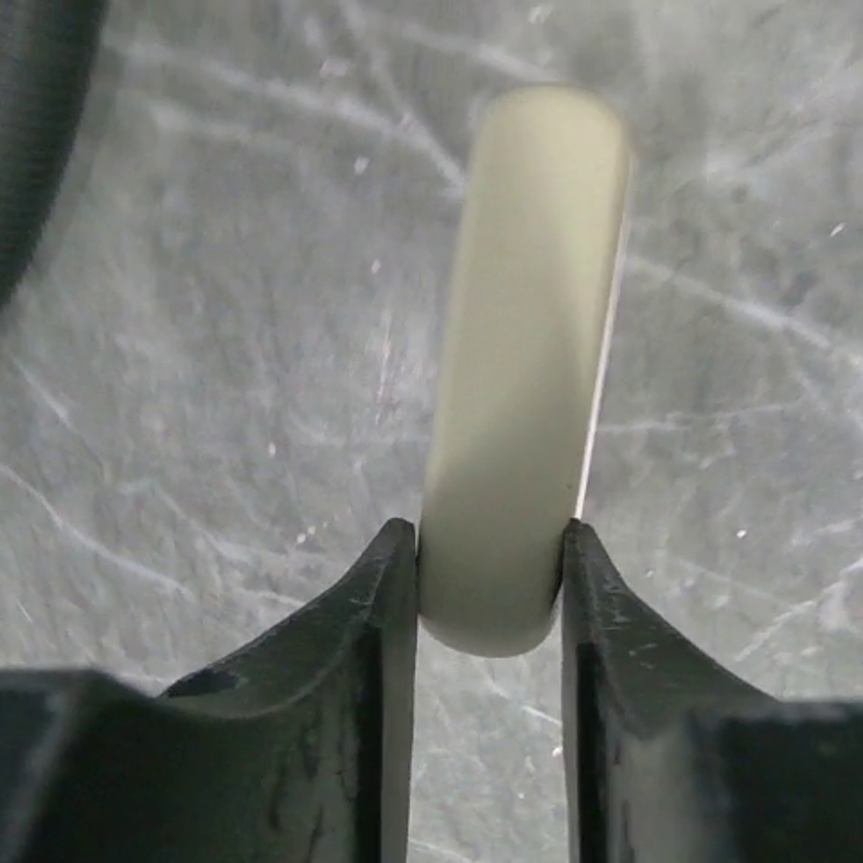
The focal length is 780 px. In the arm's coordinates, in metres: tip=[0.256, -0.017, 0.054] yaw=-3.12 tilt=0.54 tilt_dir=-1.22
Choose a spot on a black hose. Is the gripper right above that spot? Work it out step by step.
Black hose: pixel (22, 44)
Where the gripper would land: (500, 527)
Error right in the image ≈ -0.105 m
Error up in the image ≈ 0.087 m
Image right, in the arm's axes = (cos(yaw), sin(yaw)) = (cos(-3.12), sin(-3.12)) = (-1.000, -0.022)
Image up, in the arm's axes = (-sin(yaw), cos(yaw)) = (0.022, -1.000)
Move = error right × image right + error up × image up = -0.105 × (-1.000, -0.022) + 0.087 × (0.022, -1.000) = (0.107, -0.085) m
Target = tip + move = (0.256, -0.017) + (0.107, -0.085) = (0.363, -0.102) m
Length of the move = √(0.107² + (-0.085)²) = 0.137 m
Lined up (within 0.02 m)? 0.137 ≥ 0.02, so no
